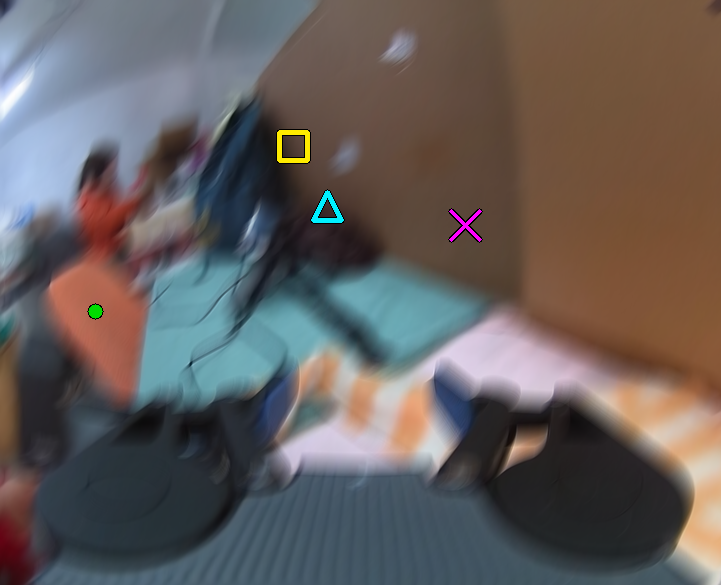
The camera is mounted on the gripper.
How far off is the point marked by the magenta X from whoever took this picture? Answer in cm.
43.4 cm

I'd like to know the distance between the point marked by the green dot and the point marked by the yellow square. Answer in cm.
62.7 cm

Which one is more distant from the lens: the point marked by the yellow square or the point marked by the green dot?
The point marked by the yellow square

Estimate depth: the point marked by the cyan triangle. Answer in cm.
74.1 cm

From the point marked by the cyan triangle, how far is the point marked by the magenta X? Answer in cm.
38.9 cm

